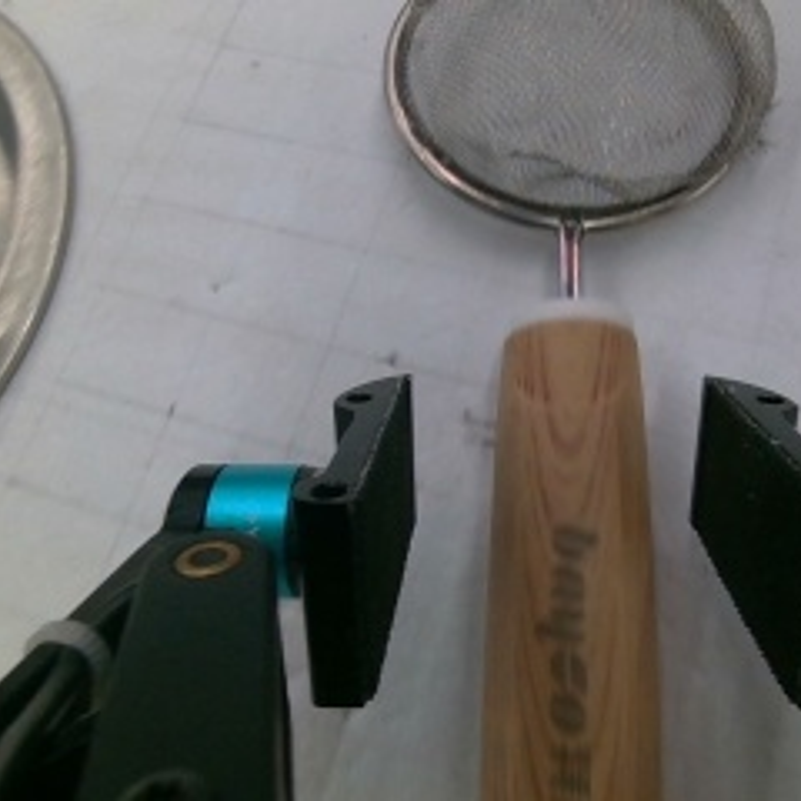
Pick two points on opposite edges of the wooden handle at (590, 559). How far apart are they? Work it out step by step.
Physical size ~ 2.1 cm
Edge pixels: (492, 559), (652, 559)
Size in pixels = 652 - 492 = 160 px
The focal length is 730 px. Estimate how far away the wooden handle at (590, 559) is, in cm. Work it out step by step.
Distance = focal length * physical size / size in pixels = 730 * 2.1 / 160 = 9.6 cm
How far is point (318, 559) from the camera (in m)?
0.071
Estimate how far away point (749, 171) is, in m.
0.131
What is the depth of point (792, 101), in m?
0.135
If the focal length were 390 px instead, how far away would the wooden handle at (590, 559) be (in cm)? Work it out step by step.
Distance = focal length * physical size / size in pixels = 390 * 2.1 / 160 = 5.1 cm
